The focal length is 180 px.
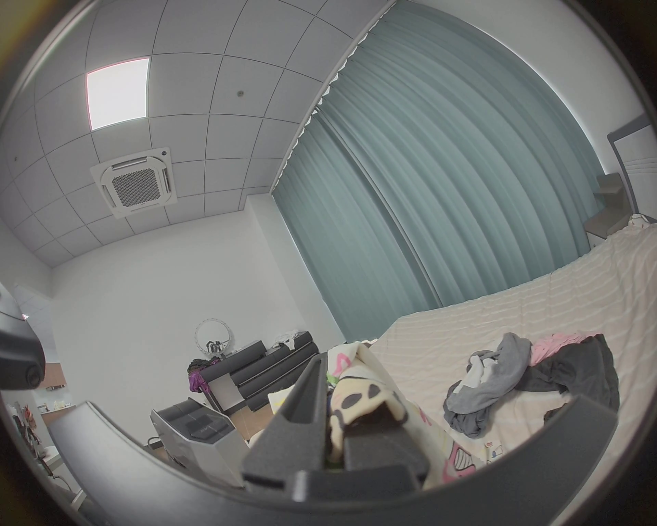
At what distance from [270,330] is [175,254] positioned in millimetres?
1840

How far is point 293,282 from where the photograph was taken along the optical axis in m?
2.584

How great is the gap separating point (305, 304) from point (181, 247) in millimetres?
2108

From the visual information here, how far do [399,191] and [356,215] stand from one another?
0.527 meters

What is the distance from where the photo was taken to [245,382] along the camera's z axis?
5.748ft

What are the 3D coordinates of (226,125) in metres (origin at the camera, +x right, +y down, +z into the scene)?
(-1.096, -1.482, 1.447)

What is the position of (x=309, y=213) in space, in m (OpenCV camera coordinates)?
(-0.249, -0.686, 2.378)

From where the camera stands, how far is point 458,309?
991 mm

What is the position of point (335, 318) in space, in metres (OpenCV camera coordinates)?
(0.109, 0.835, 2.624)

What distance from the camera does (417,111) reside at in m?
1.038

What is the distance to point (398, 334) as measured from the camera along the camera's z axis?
1.203 meters

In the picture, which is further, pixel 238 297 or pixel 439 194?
pixel 238 297

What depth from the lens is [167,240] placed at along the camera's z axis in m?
2.126

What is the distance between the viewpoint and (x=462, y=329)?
2.546ft

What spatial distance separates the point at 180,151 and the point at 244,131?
0.750 meters

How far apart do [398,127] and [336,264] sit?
1652 millimetres

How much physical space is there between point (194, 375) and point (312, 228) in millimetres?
2329

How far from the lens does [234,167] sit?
6.754 ft

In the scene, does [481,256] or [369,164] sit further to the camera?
[369,164]

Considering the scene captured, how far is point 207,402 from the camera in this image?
1.603 m

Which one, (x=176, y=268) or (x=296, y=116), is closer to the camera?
(x=296, y=116)

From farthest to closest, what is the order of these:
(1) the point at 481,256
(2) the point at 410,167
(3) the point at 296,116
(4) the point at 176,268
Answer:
(4) the point at 176,268, (3) the point at 296,116, (2) the point at 410,167, (1) the point at 481,256

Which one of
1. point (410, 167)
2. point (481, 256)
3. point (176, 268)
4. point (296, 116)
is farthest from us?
point (176, 268)
